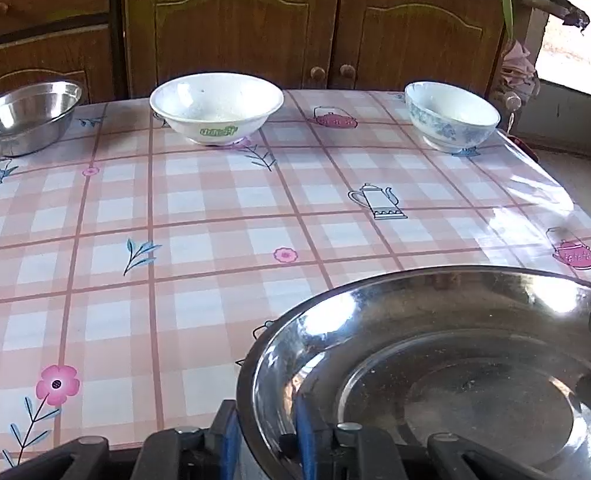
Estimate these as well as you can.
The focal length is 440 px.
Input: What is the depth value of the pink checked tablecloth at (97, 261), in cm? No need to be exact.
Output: Estimated at 34 centimeters.
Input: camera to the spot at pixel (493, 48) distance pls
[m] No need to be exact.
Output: Estimated at 0.83 meters.
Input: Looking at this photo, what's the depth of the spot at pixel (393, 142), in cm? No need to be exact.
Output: Looks like 57 centimeters.
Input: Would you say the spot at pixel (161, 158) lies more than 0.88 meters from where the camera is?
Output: no
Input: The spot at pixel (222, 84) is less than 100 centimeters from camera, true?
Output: yes
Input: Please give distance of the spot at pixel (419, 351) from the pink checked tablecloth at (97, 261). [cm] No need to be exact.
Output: ~27 centimeters
